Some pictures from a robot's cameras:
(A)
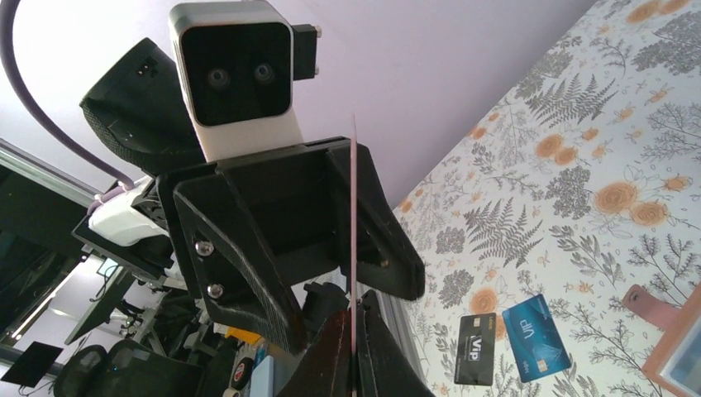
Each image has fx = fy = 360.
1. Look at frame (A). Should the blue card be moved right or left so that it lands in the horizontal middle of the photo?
left
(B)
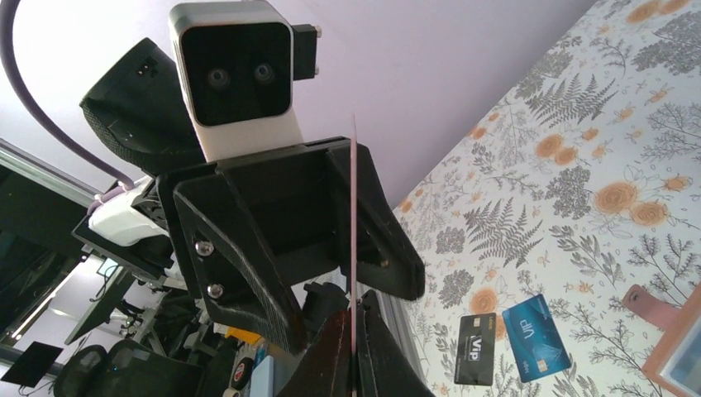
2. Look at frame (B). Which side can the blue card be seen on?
right
